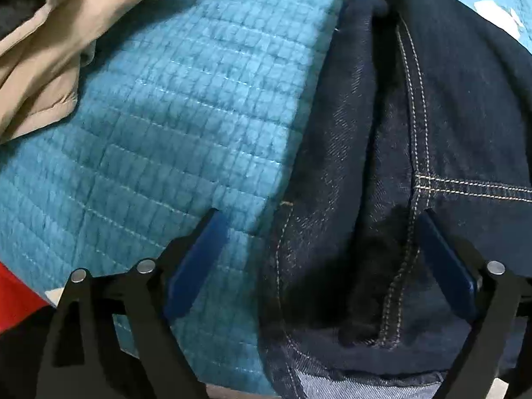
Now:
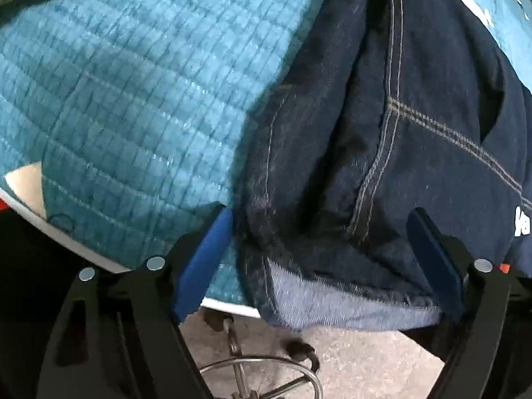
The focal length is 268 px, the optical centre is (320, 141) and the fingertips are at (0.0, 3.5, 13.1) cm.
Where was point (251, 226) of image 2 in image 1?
[272, 346]
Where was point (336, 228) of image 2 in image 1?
[363, 342]
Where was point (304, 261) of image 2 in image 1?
[332, 364]
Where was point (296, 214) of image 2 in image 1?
[317, 327]
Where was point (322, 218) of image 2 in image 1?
[347, 332]
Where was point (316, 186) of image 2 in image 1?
[335, 297]
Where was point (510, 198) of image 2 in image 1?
out of view
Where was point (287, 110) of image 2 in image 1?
[291, 236]
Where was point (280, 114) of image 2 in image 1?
[284, 242]
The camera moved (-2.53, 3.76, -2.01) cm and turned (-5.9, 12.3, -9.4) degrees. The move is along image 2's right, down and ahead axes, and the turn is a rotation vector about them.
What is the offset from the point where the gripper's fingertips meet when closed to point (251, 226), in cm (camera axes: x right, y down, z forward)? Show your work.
In image 1: (272, 346)
Lens distortion: too large to triangulate
Depth ≈ 11.2 cm
Right of the camera ≈ -3.1 cm
Down from the camera ≈ 3.8 cm
Offset = (right, down, depth) - fingertips = (-3.1, 3.8, 11.2) - (0.0, 3.5, 13.1) = (-3.1, 0.3, -1.9) cm
Would closing now pinch that exact spot? maybe
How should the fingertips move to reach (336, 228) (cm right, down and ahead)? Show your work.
In image 1: (363, 342)
Lens distortion: too large to triangulate
Depth ≈ 12.5 cm
Right of the camera ≈ 0.8 cm
Down from the camera ≈ 4.2 cm
Offset = (right, down, depth) - fingertips = (0.8, 4.2, 12.5) - (0.0, 3.5, 13.1) = (0.8, 0.7, -0.6) cm
Would closing now pinch that exact spot? yes
